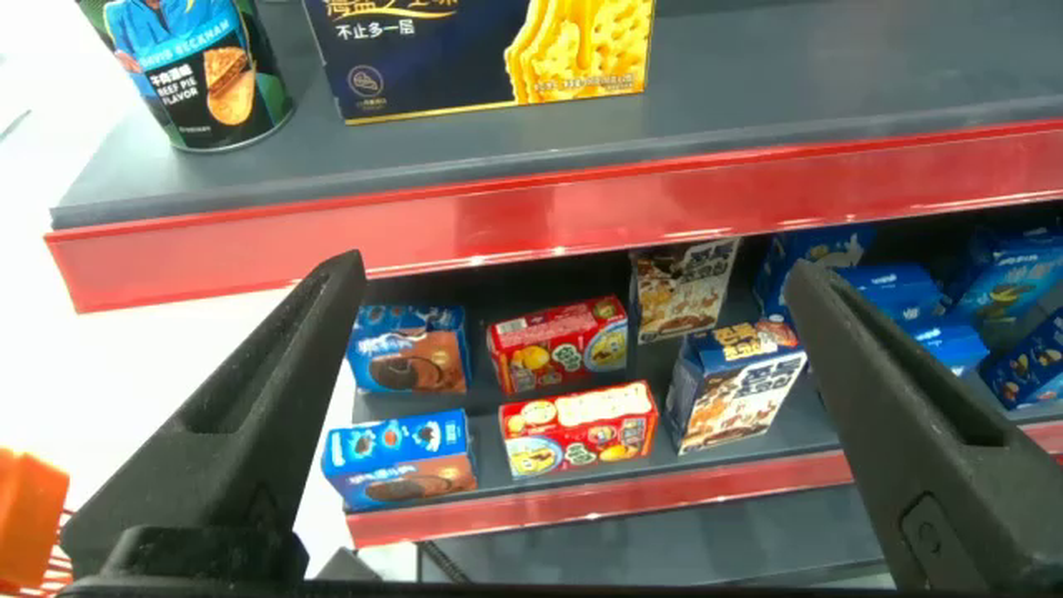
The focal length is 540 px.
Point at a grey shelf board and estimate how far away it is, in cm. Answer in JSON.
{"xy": [791, 72], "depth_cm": 32.9}
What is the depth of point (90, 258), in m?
0.26
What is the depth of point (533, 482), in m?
0.58
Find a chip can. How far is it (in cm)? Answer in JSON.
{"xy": [190, 44], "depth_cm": 25.4}
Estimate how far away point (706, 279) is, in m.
0.64
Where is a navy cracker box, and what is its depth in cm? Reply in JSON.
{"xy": [422, 57], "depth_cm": 28.0}
